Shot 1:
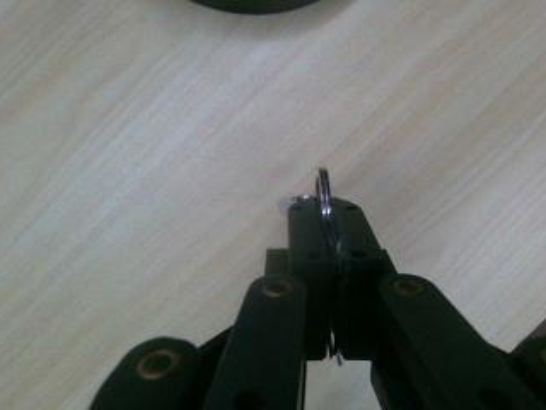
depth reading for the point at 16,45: 0.172 m
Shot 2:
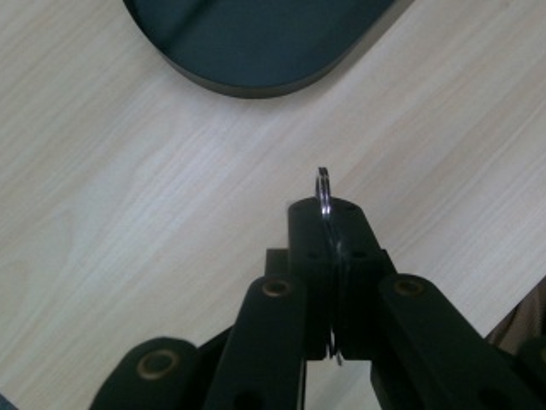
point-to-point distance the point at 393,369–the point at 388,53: 0.215 m
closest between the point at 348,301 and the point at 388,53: the point at 348,301
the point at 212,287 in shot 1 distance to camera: 0.185 m
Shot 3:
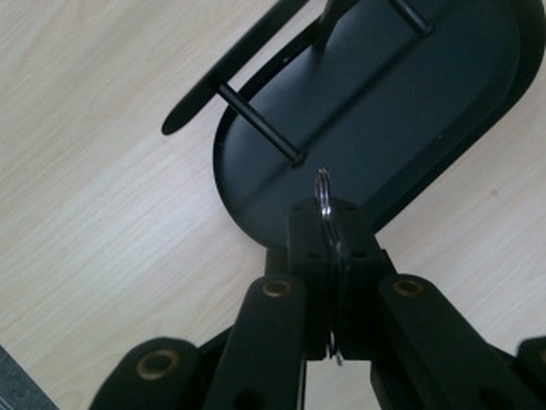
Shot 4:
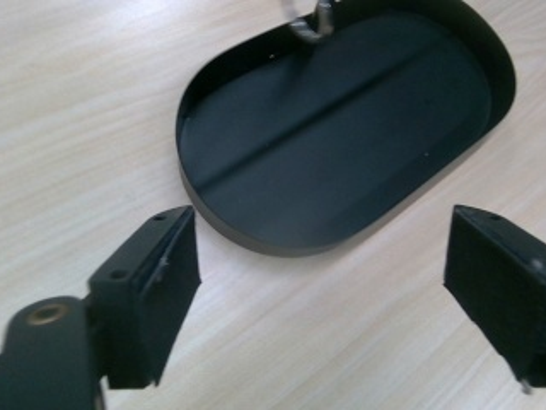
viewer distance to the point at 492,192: 0.290 m
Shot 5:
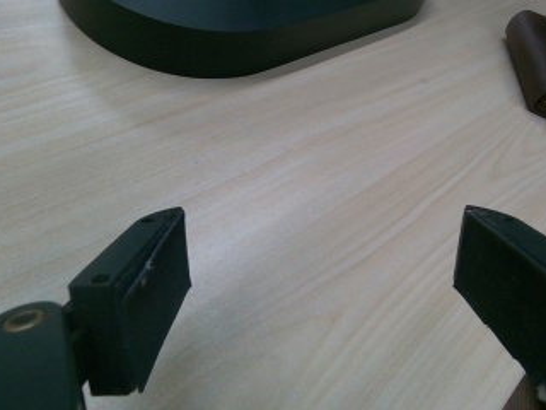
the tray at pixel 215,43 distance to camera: 0.184 m
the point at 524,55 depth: 0.280 m
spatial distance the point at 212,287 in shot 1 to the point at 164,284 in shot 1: 0.023 m
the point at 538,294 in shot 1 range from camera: 0.194 m
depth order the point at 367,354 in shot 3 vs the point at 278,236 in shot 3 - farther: the point at 278,236 in shot 3
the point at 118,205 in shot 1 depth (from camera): 0.180 m
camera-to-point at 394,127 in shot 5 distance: 0.220 m
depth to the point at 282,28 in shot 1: 0.177 m
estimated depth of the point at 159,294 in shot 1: 0.184 m
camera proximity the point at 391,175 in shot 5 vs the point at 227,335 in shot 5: the point at 227,335 in shot 5
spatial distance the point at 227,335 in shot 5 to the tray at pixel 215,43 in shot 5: 0.137 m
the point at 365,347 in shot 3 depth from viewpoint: 0.083 m
